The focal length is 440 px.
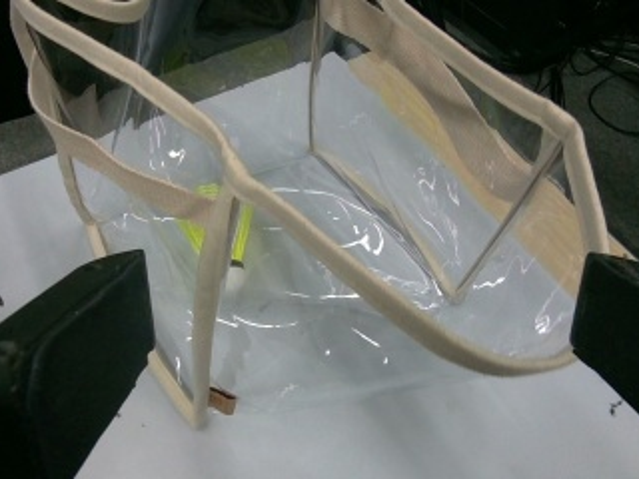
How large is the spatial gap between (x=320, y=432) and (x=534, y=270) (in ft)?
0.730

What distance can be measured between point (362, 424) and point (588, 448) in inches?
6.17

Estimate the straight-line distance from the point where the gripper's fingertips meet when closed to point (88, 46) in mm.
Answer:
168

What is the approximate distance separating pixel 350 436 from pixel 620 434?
0.190 m

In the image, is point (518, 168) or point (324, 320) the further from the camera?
point (324, 320)

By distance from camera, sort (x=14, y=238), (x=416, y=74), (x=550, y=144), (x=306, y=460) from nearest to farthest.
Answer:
(x=550, y=144), (x=416, y=74), (x=306, y=460), (x=14, y=238)

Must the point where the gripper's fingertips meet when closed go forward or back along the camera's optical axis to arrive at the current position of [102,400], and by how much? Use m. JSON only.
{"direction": "back", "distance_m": 0.042}

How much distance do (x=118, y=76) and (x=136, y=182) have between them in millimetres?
47

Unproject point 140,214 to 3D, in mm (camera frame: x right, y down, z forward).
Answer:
(-154, -21, 376)

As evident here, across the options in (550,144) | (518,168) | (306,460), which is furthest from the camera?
(306,460)

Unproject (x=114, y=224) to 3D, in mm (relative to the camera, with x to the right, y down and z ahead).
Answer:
(-175, -13, 373)

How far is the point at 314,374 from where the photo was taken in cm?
31.8

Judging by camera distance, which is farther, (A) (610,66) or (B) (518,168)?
(A) (610,66)

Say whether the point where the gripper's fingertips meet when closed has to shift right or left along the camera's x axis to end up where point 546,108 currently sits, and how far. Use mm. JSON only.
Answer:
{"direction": "right", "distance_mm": 81}

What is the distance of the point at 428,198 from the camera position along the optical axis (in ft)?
1.320

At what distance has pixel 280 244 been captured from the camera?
1.216ft

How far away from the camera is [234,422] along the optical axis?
0.300 m

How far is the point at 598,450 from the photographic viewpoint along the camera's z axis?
0.295 meters

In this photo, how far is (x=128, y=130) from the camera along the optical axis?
43.1cm

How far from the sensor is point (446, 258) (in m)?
0.369

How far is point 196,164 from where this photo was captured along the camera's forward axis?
16.26 inches

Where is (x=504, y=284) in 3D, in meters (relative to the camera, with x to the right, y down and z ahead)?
(0.154, 0.038, 0.360)

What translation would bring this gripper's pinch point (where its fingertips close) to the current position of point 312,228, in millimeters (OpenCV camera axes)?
(-12, -10, 30)

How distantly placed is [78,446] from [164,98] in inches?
5.93

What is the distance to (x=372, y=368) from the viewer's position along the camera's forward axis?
0.322m

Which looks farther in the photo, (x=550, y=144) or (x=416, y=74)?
(x=416, y=74)

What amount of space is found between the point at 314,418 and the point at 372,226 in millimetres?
166
